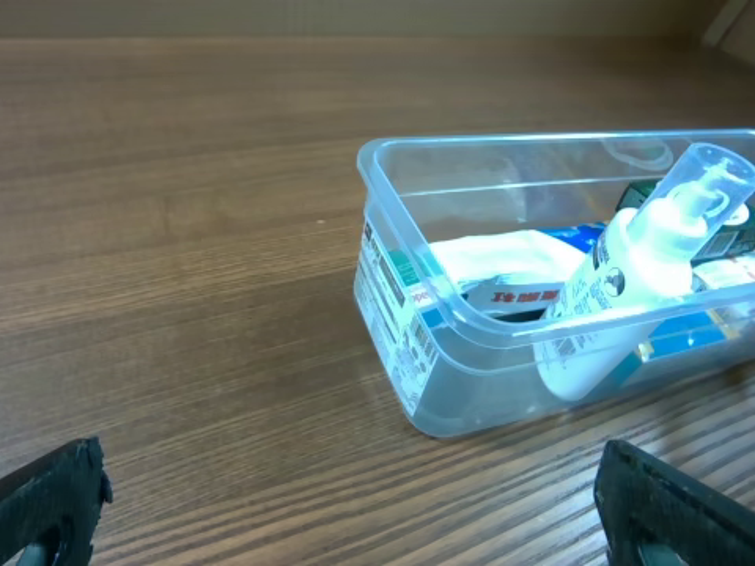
(1) How much more must the gripper move forward for its fingers to be level with the white bottle at pixel (629, 280)?
Solution: 13.3 cm
(2) Figure out the distance from the fingertips to the green box at pixel (741, 233).
Solution: 33.7 cm
(3) left or right for the white bottle at pixel (629, 280)
Solution: right
